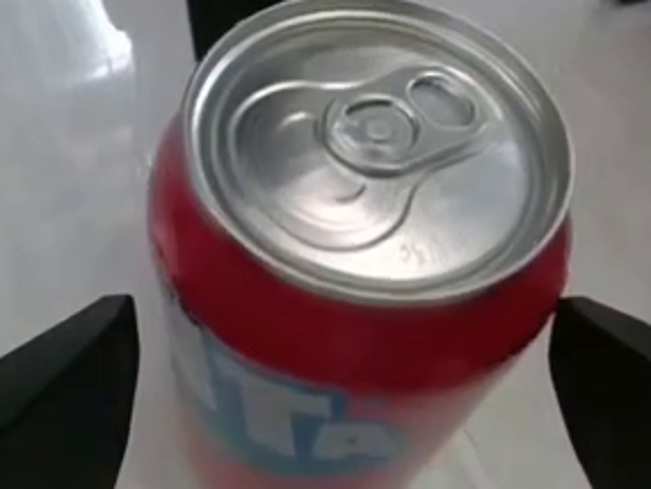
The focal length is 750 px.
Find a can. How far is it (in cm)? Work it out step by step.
Location: (359, 186)
Edge pixels: (159, 258), (562, 279)
Size in the image = sqrt((562 - 159)^2 + (279 - 258)^2) = 404 px
Real size ≈ 5.4 cm
Depth = focal length * real size / size in the image = 750 * 5.4 / 404 = 10.0 cm
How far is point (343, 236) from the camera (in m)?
0.091
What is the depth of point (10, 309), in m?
0.219
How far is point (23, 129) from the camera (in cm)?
25.9
